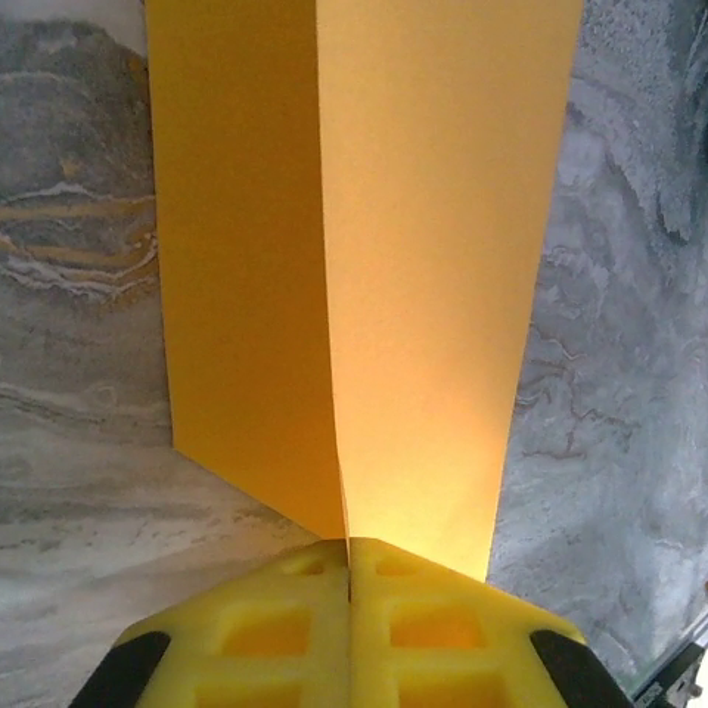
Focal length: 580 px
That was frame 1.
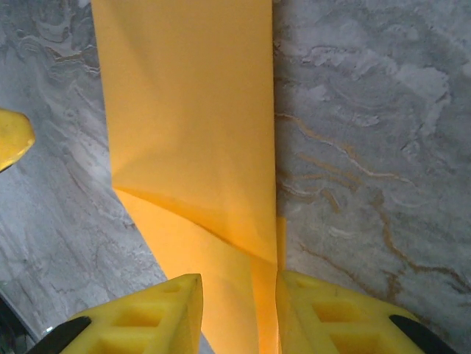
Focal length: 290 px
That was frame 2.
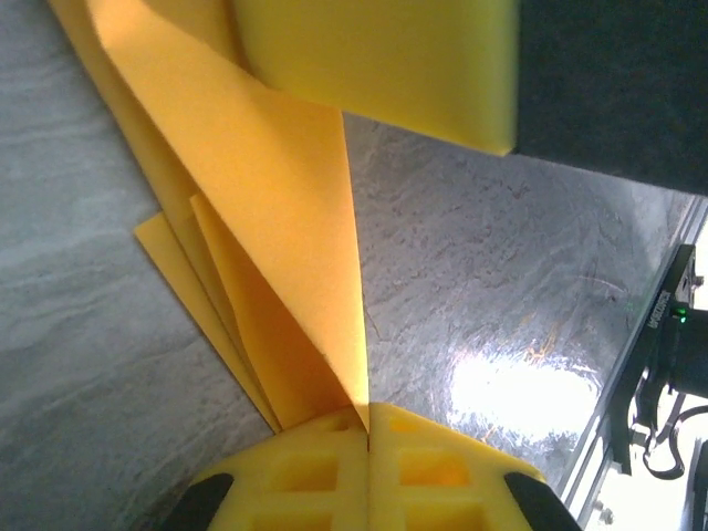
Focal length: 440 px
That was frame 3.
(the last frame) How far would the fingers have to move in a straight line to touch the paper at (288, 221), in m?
approximately 0.048 m
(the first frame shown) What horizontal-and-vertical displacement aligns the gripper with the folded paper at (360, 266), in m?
0.002 m right; 0.041 m up
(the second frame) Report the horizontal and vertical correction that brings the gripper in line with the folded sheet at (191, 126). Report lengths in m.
0.020 m left; 0.040 m up
